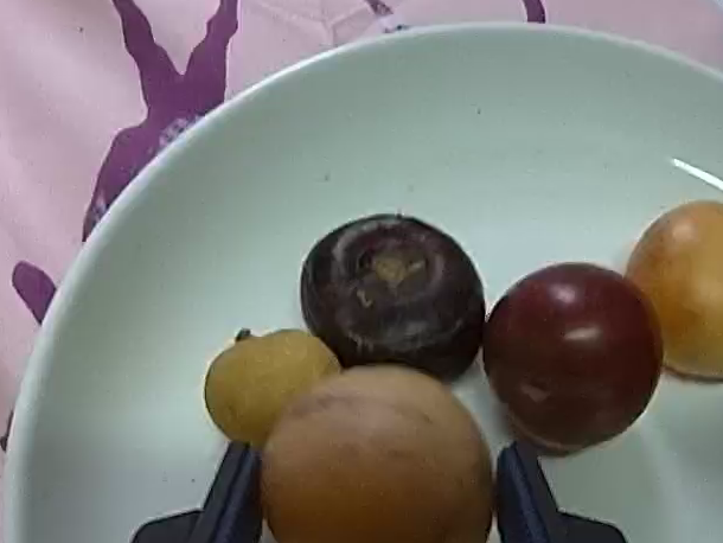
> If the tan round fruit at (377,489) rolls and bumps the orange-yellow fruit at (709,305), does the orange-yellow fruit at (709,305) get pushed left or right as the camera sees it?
Right.
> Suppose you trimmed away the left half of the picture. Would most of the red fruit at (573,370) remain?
Yes.
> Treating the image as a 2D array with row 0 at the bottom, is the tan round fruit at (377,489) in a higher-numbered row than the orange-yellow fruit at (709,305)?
No.
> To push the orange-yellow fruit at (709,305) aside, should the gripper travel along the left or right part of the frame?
Right.
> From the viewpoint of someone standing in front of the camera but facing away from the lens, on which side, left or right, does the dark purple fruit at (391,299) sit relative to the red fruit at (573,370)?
Left.
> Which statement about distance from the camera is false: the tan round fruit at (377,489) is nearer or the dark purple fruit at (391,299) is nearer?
The dark purple fruit is nearer.
